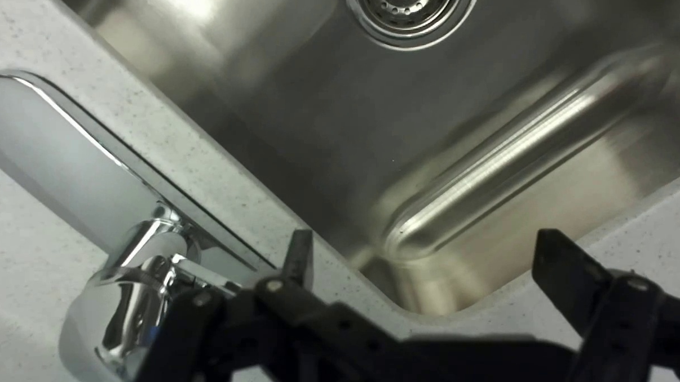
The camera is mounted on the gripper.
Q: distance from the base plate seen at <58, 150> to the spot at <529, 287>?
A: Approximately 31.3 centimeters.
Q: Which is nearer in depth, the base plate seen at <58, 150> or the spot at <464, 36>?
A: the base plate seen at <58, 150>
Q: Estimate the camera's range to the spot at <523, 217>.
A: It's roughly 35.4 centimeters from the lens.
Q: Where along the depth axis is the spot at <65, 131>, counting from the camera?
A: Maybe 22.6 centimeters.
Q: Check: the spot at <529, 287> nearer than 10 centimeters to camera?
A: no
